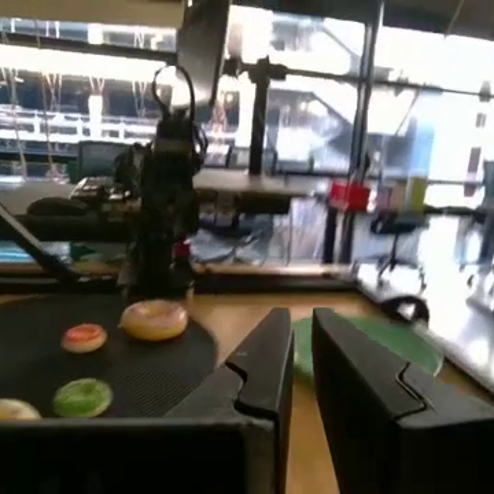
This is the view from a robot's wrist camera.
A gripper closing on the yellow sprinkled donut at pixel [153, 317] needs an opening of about 3.3 in.
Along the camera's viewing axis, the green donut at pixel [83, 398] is 16.0 in out.
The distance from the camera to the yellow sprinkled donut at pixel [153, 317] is 22.7 in.
